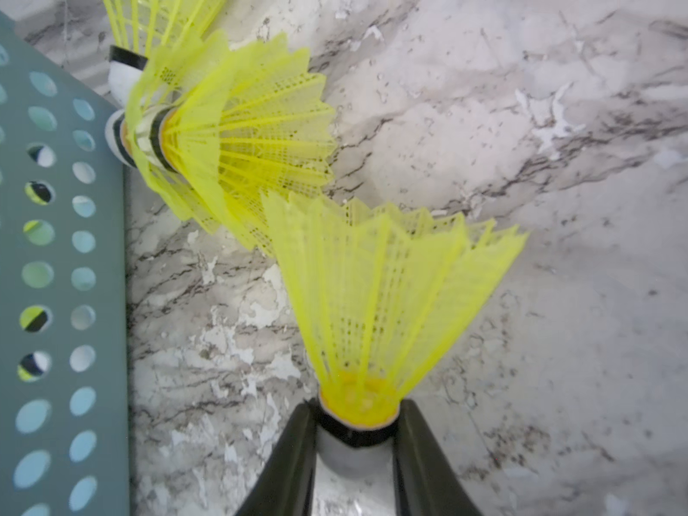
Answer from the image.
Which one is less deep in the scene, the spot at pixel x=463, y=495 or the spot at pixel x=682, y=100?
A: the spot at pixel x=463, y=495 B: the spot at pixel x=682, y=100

A

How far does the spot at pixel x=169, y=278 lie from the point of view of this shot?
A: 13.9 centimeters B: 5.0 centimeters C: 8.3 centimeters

A

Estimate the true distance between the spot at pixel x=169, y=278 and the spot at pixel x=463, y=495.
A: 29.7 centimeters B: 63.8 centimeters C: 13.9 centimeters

C

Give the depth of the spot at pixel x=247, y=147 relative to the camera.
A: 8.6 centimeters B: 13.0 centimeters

B

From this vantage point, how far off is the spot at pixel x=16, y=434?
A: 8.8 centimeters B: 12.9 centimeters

A

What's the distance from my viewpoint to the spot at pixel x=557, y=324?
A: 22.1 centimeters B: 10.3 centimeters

B

